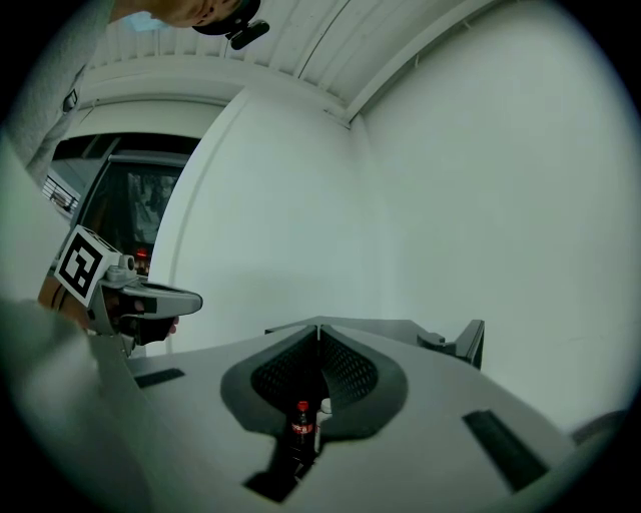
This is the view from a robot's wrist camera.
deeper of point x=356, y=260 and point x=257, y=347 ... Point x=356, y=260
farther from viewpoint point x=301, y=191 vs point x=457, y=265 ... Point x=301, y=191
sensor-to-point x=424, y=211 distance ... 636 mm
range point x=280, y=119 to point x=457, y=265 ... 1353 mm
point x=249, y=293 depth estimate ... 567 mm
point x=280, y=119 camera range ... 855 mm
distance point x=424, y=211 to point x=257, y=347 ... 818 mm
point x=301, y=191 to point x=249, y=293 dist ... 577 mm
